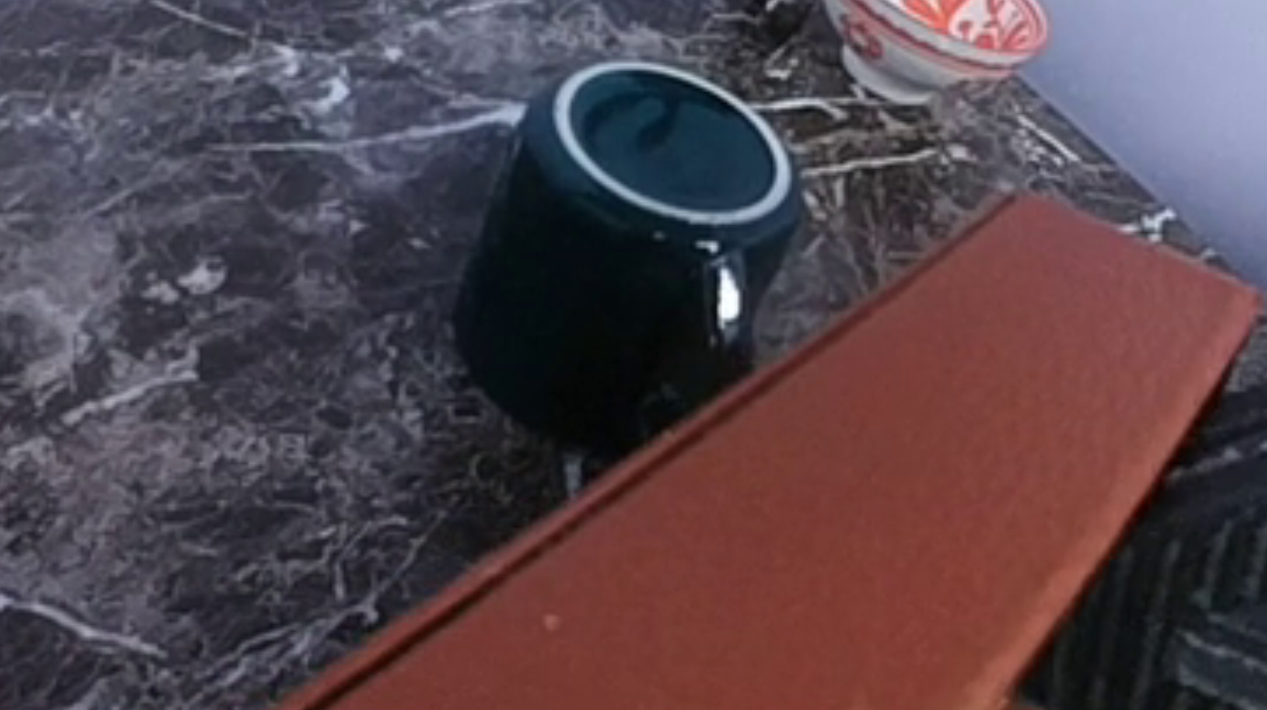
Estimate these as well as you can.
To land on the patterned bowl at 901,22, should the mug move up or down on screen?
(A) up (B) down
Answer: A
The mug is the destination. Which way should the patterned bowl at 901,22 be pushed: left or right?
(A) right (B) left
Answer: B
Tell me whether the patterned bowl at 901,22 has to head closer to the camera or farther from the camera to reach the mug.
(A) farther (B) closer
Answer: B
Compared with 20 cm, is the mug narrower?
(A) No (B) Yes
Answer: B
